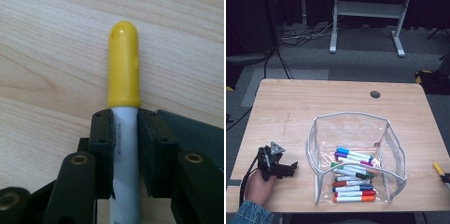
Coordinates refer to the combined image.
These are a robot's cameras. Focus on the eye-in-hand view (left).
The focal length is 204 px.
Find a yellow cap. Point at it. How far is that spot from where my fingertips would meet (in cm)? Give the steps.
Where the fingertips would meet: at (122, 123), depth ≈ 11.2 cm
Yellow cap: at (124, 60), depth ≈ 8.9 cm
Ahead = object depth − fingertip depth = 8.9 − 11.2 = -2.3 cm
Right of the fingertips ≈ -0.1 cm
Down from the fingertips ≈ -2.9 cm
Straight-line distance = √(ahead² + right² + down²) = √((-2.3)² + (-0.1)² + (-2.9)²) = 3.7 cm
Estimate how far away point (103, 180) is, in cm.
7.3
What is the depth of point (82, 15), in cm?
12.4
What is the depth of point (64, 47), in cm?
12.1
